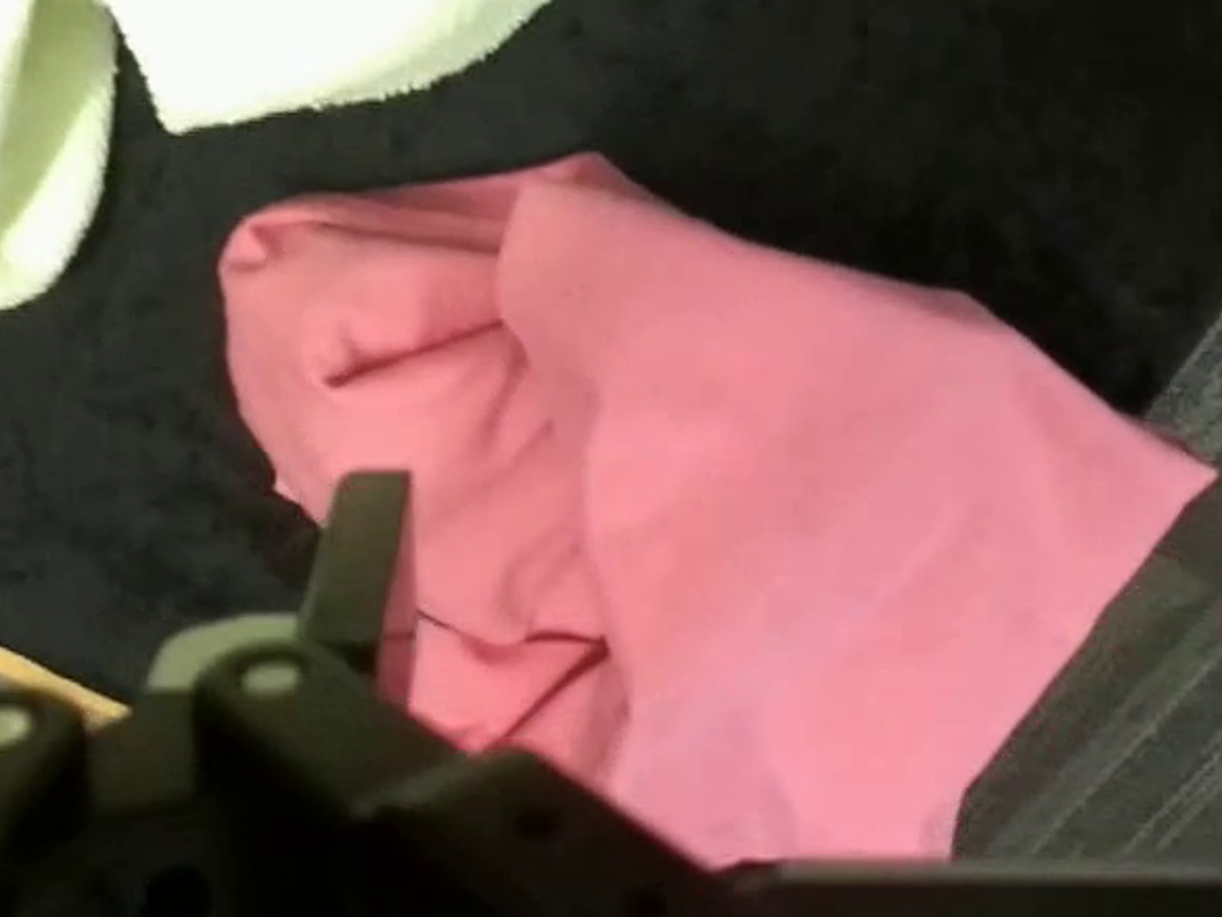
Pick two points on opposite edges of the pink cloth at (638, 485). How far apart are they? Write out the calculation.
Real size ≈ 18.7 cm
Edge pixels: (224, 287), (1047, 681)
Size in pixels = sqrt((1047 - 224)^2 + (681 - 287)^2) = 912 px
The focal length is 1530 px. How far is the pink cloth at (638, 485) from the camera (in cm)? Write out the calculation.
Distance = focal length * real size / size in pixels = 1530 * 18.7 / 912 = 31.4 cm
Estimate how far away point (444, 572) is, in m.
0.32
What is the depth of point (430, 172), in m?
0.32
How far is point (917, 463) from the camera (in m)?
0.29
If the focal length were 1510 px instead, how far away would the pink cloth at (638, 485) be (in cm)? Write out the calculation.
Distance = focal length * real size / size in pixels = 1510 * 18.7 / 912 = 31.0 cm
